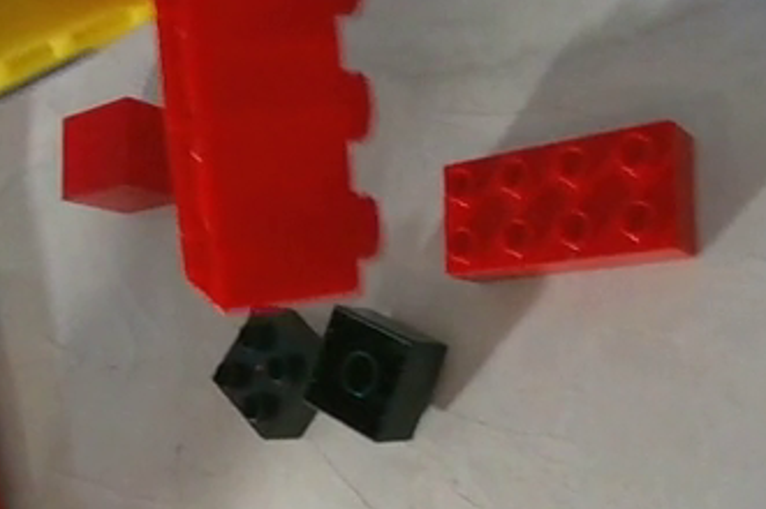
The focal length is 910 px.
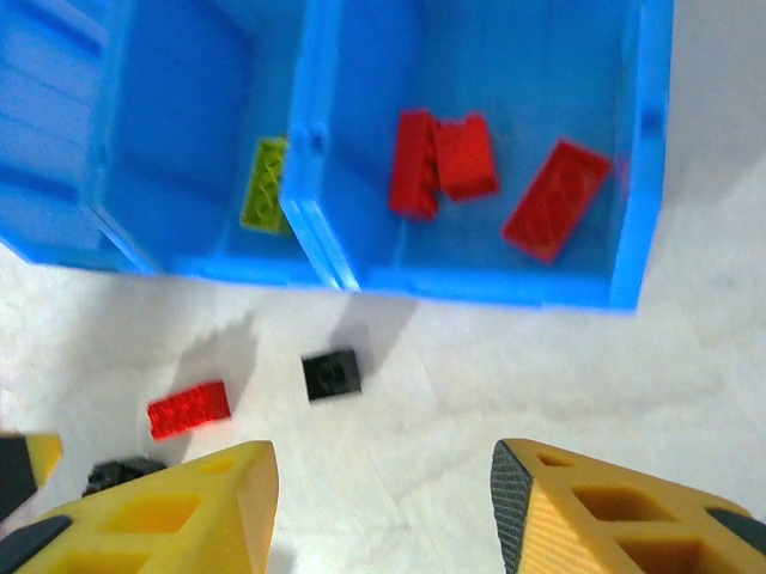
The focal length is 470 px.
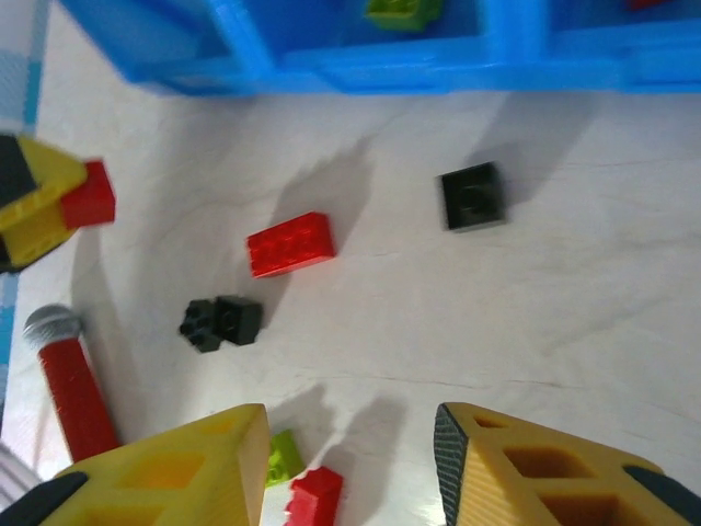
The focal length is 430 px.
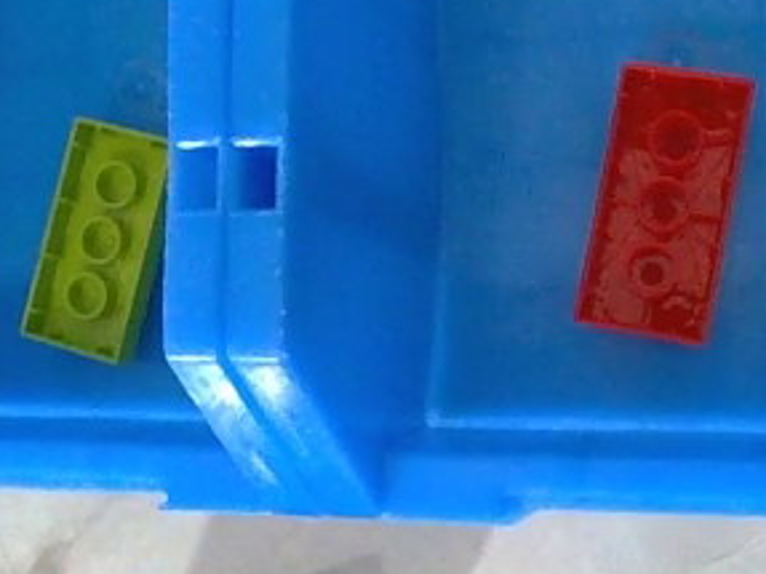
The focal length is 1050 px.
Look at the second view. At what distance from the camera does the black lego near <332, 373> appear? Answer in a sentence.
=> Seen from the camera, the black lego near <332, 373> lies at a depth of 31.0 cm.
